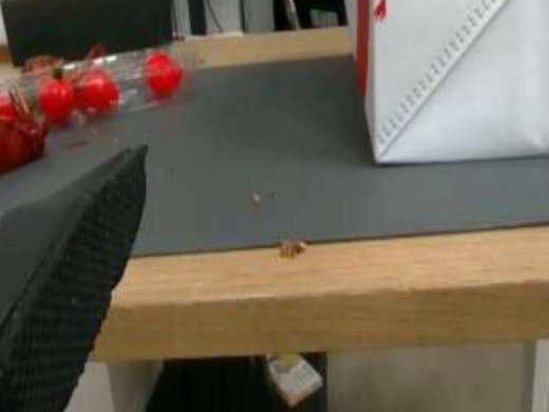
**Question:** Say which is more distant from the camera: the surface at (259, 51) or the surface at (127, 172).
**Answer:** the surface at (259, 51)

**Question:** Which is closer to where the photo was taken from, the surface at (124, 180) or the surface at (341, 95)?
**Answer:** the surface at (124, 180)

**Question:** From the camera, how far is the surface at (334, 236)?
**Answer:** 9.8 in

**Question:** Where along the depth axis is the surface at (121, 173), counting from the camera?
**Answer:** 4.3 in

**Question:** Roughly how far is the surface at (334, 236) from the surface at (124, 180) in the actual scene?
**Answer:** 6.0 in

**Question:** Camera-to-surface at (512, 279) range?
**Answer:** 8.0 in

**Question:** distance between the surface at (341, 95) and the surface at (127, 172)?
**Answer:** 14.3 in

